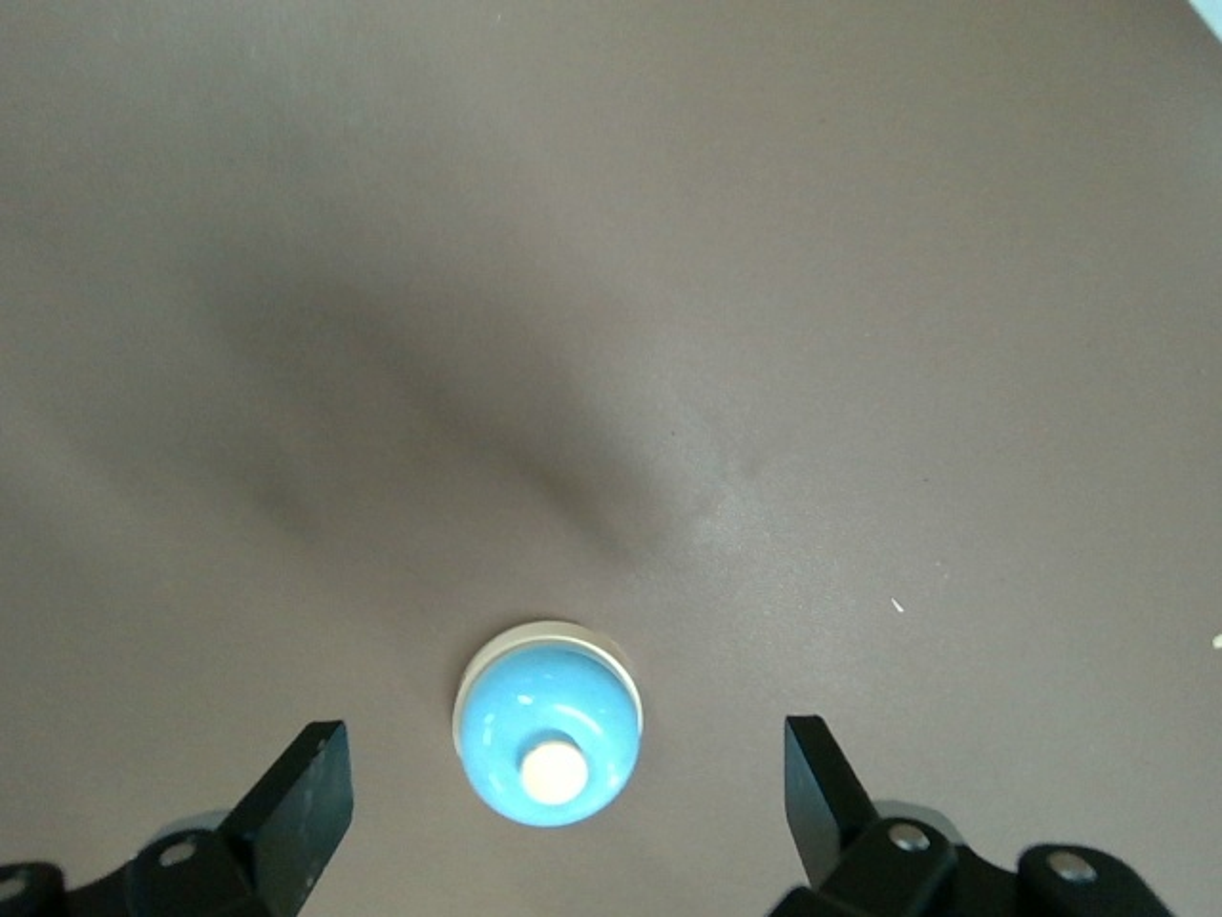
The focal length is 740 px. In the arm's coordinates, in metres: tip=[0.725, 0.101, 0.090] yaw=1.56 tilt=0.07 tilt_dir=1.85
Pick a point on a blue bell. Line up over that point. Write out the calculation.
Blue bell: pixel (548, 723)
Going straight down, the gripper lands at: (563, 608)
Gap right in the image ≈ -0.005 m
Gap up in the image ≈ -0.024 m
Image right, in the arm's axes = (cos(yaw), sin(yaw)) = (cos(1.56), sin(1.56)) = (0.011, 1.000)
Image up, in the arm's axes = (-sin(yaw), cos(yaw)) = (-1.000, 0.011)
Move = gap right × image right + gap up × image up = -0.005 × (0.011, 1.000) + (-0.024) × (-1.000, 0.011) = (0.024, -0.005) m
New position = tip + move = (0.725, 0.101) + (0.024, -0.005) = (0.749, 0.096) m
Distance to move = √(0.024² + (-0.005)²) = 0.025 m
Lined up already (within 0.02 m)? 0.025 ≥ 0.02, so no
